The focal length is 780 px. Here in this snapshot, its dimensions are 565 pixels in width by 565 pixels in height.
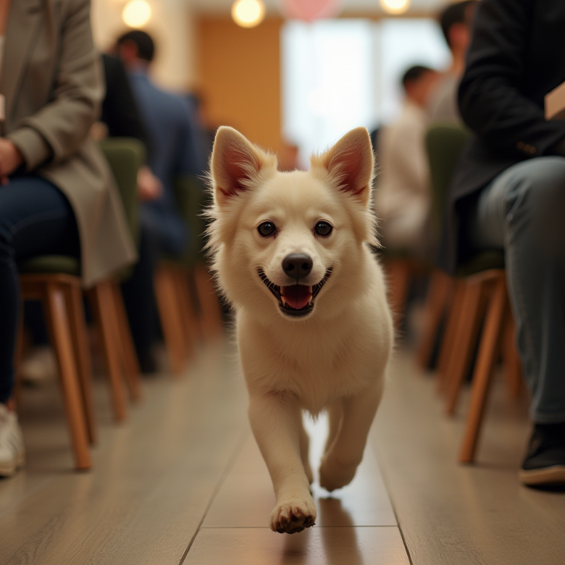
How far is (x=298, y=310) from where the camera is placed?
1507 millimetres

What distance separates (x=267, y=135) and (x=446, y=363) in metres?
9.11

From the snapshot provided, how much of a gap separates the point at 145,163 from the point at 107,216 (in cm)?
130

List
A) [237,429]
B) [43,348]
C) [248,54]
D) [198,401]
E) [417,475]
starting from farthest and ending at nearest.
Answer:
[248,54] > [43,348] > [198,401] > [237,429] > [417,475]

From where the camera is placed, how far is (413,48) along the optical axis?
12135 mm

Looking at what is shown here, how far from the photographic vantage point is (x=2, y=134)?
2272 millimetres

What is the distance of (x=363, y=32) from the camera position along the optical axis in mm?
12181

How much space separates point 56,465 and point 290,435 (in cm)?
87

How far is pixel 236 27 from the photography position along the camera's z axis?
39.9ft

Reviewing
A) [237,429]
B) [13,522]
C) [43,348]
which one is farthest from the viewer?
[43,348]

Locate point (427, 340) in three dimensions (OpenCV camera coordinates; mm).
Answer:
(752, 301, 4057)

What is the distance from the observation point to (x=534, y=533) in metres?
1.47

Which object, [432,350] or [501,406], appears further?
[432,350]

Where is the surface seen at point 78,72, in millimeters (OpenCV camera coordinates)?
(-616, -633, 2361)

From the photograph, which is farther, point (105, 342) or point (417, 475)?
point (105, 342)

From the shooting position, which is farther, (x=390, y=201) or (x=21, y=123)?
(x=390, y=201)

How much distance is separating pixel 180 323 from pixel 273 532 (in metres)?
3.22

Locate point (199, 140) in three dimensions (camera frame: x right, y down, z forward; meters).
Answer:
(-0.55, -0.95, 5.22)

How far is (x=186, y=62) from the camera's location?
37.0 feet

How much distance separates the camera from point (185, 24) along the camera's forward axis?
37.3 feet

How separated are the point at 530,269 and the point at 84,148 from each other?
1374 mm

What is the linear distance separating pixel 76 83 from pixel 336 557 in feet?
5.23

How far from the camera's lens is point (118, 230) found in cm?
246
